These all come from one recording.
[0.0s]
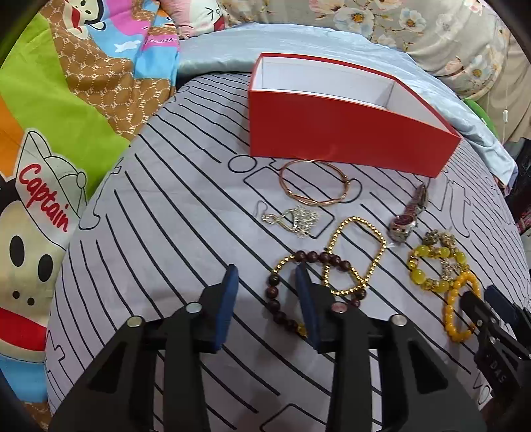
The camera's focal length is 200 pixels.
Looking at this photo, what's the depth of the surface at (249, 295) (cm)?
12 cm.
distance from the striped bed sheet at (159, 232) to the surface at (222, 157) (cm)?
9 cm.
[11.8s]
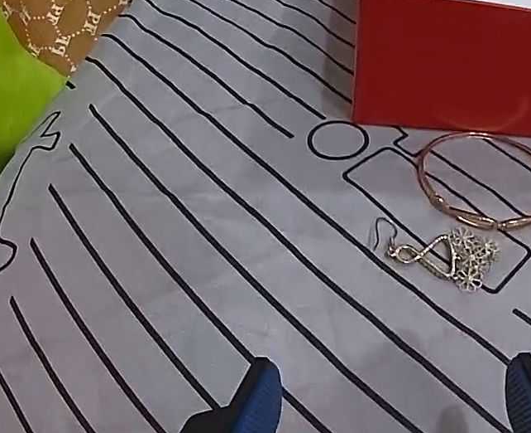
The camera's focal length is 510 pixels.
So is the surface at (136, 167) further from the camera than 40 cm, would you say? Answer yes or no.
No.
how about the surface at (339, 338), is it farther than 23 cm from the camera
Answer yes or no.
No.
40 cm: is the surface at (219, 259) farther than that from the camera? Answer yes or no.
No.
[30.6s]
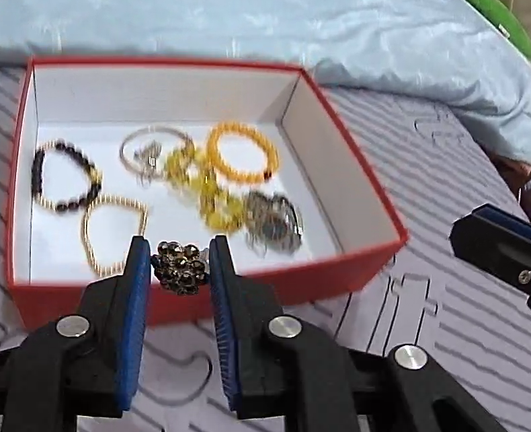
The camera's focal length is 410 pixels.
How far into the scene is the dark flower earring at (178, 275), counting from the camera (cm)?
13 cm.
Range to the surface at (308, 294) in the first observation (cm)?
9 cm.
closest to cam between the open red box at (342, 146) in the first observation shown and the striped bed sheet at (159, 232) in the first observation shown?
The striped bed sheet.
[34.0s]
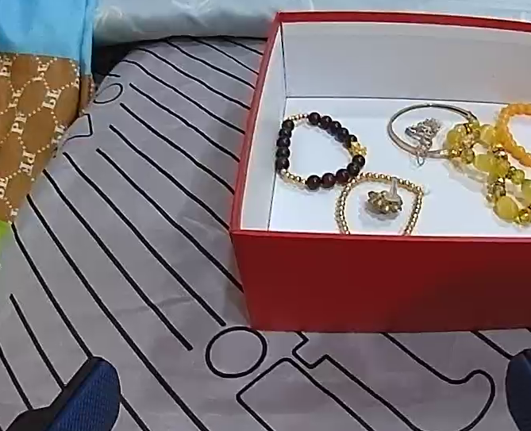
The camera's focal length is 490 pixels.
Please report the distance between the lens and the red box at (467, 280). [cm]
17 cm.
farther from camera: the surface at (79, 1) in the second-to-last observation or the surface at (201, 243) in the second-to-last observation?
The surface at (79, 1) in the second-to-last observation.
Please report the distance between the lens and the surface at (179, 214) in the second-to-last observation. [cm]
29 cm.
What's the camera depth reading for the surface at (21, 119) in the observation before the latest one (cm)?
21 cm.
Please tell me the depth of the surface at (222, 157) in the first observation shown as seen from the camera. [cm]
18 cm.
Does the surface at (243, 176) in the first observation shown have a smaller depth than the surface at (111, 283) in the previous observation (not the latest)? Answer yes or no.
No.
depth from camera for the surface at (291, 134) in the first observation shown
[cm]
16 cm.
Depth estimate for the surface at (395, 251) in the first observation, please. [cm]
14 cm.
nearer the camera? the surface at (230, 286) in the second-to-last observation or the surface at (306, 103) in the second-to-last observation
The surface at (230, 286) in the second-to-last observation.
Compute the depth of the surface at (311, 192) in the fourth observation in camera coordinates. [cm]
26 cm.
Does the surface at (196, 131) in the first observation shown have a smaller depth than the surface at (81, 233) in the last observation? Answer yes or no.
Yes.
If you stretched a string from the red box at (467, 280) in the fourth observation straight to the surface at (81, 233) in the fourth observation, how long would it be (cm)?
20 cm.
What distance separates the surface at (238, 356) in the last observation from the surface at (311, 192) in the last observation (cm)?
10 cm.
